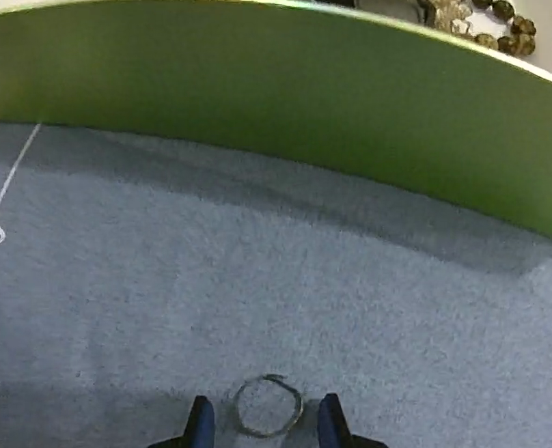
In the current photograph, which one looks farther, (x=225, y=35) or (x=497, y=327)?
(x=497, y=327)

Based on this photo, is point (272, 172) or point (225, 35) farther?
point (272, 172)

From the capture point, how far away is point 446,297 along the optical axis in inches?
5.16

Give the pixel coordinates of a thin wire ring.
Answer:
(268, 408)

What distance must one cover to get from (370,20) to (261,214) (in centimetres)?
7.9

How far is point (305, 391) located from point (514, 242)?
3.64 inches

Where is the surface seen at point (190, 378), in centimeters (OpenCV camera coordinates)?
(-2.7, 4.8, 12.5)

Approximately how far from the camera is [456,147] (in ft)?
0.367

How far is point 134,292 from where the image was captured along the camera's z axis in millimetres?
136

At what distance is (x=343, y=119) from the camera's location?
11.8cm

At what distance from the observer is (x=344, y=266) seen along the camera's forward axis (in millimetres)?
136

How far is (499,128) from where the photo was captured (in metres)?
0.097

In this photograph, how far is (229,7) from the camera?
86mm

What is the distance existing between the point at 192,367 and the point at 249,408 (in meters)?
0.023

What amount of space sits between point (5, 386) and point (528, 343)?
0.193 metres

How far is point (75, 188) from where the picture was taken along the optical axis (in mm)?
152

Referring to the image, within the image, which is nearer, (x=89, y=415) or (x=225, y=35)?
(x=225, y=35)

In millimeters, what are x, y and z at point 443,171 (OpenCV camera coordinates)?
(53, -18, 126)
